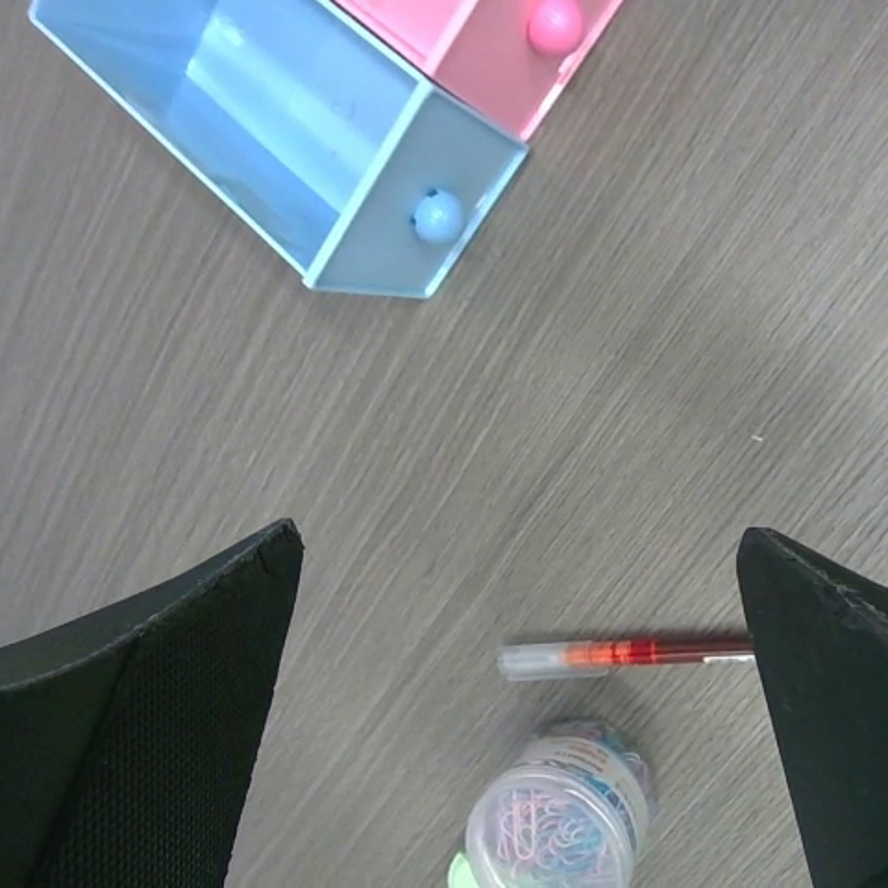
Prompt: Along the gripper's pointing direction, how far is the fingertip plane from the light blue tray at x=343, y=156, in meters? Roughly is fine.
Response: 0.21

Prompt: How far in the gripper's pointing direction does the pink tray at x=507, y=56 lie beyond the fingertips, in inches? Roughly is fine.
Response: 7

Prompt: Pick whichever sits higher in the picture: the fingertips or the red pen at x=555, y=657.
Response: the fingertips

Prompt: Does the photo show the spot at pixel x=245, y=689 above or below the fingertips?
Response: below

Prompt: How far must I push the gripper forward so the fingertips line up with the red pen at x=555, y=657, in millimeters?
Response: 39

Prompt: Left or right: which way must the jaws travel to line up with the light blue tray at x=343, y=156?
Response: left

